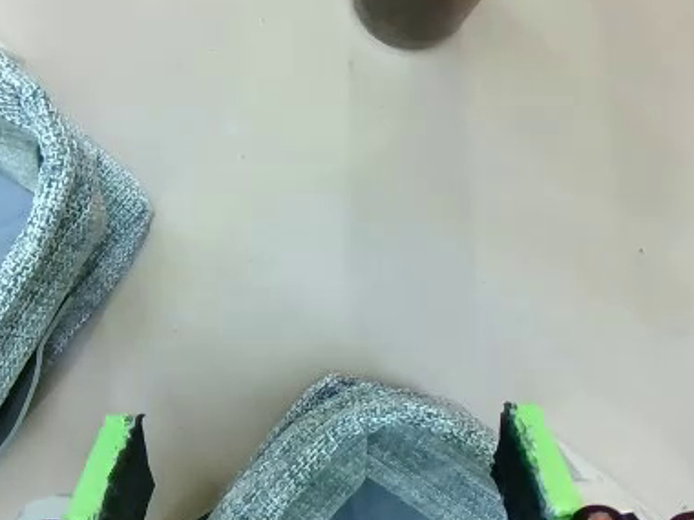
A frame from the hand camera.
### Checking: how far is point (x=15, y=435) from my camera right now?
Approximately 9.4 in.

### ok so point (x=669, y=35) and point (x=448, y=362), which one is further away from the camera in this shot
Point (x=669, y=35).

### Depth-wise, how much farther is point (x=92, y=52) than point (x=265, y=469)?
Approximately 3.3 in.

### I'd like the distance from the camera to point (x=647, y=354).
Approximately 11.9 in.

### What's the depth of point (x=627, y=219) in this frame?
Approximately 12.1 in.

